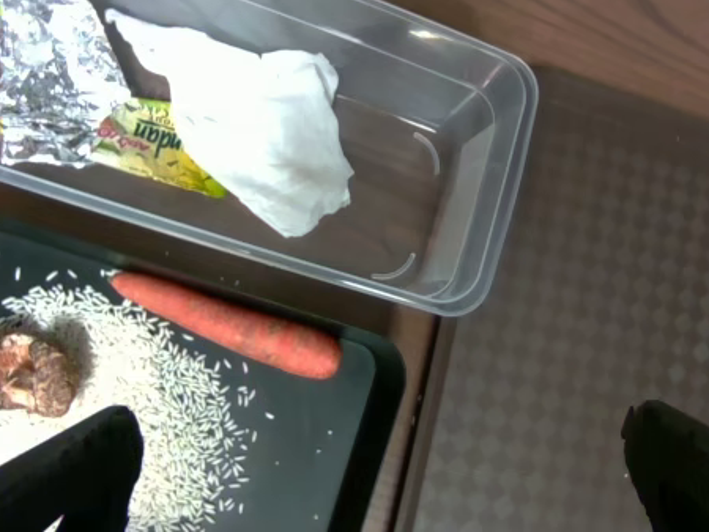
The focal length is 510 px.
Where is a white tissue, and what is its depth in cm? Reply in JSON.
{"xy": [257, 128], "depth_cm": 29.1}
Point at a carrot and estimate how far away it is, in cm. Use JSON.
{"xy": [278, 342], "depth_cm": 28.4}
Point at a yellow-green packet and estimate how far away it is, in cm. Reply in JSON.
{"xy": [137, 145], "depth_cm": 29.1}
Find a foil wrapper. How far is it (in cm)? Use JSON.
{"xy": [60, 90], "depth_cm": 28.2}
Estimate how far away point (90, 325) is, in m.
0.290
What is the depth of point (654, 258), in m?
0.359
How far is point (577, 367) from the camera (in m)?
0.339
